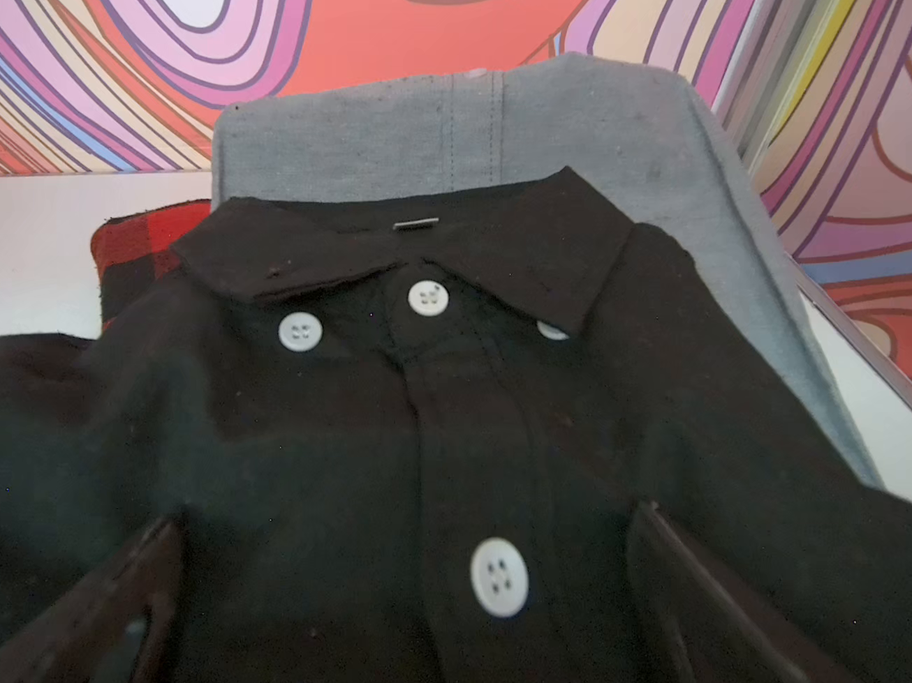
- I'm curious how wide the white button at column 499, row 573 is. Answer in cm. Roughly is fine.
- My estimate is 1 cm.
